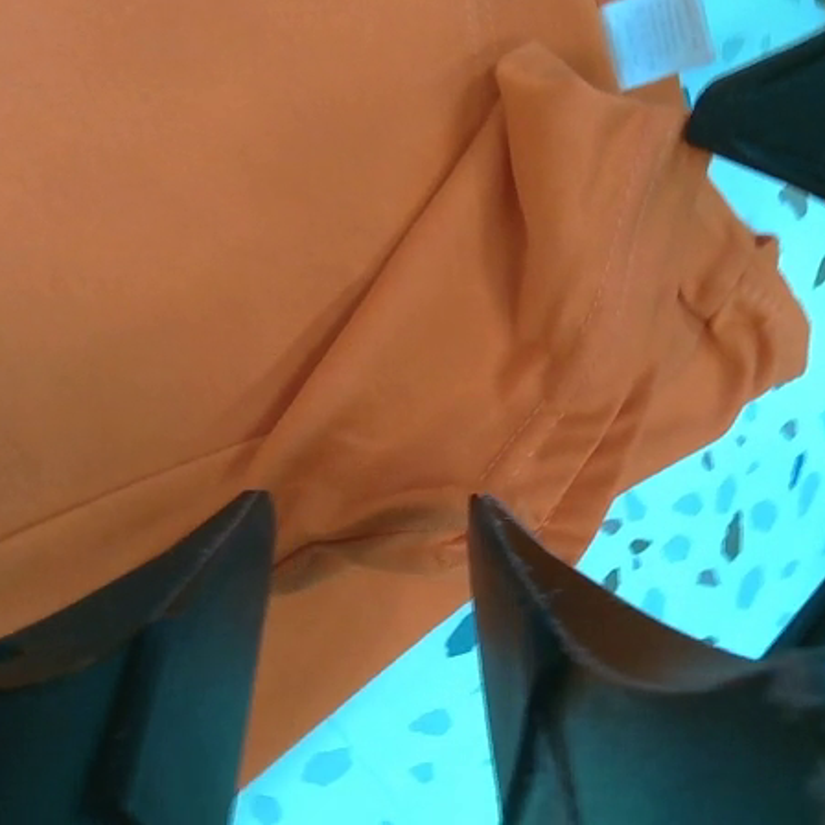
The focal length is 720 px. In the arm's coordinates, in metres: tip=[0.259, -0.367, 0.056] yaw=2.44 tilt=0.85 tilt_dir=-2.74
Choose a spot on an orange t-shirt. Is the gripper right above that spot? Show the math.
Orange t-shirt: pixel (185, 225)
Spot straight below the gripper: (311, 474)
Offset right in the picture ≈ -0.027 m
Offset up in the picture ≈ 0.060 m
Picture right, in the arm's axes = (cos(yaw), sin(yaw)) = (cos(2.44), sin(2.44)) = (-0.764, 0.645)
Picture up, in the arm's axes = (-sin(yaw), cos(yaw)) = (-0.645, -0.764)
Move = offset right × picture right + offset up × picture up = -0.027 × (-0.764, 0.645) + 0.060 × (-0.645, -0.764) = (-0.018, -0.063) m
Target = tip + move = (0.259, -0.367) + (-0.018, -0.063) = (0.241, -0.430) m
Length of the move = √((-0.018)² + (-0.063)²) = 0.066 m
Lined up (within 0.02 m)? 0.066 ≥ 0.02, so no
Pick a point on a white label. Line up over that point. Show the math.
White label: pixel (660, 37)
Spot straight below the gripper: (311, 474)
Offset right in the picture ≈ 0.111 m
Offset up in the picture ≈ 0.123 m
Picture right, in the arm's axes = (cos(yaw), sin(yaw)) = (cos(2.44), sin(2.44)) = (-0.764, 0.645)
Picture up, in the arm's axes = (-sin(yaw), cos(yaw)) = (-0.645, -0.764)
Move = offset right × picture right + offset up × picture up = 0.111 × (-0.764, 0.645) + 0.123 × (-0.645, -0.764) = (-0.164, -0.022) m
Target = tip + move = (0.259, -0.367) + (-0.164, -0.022) = (0.095, -0.389) m
Length of the move = √((-0.164)² + (-0.022)²) = 0.165 m
Already lined up (within 0.02 m)? 0.165 ≥ 0.02, so no
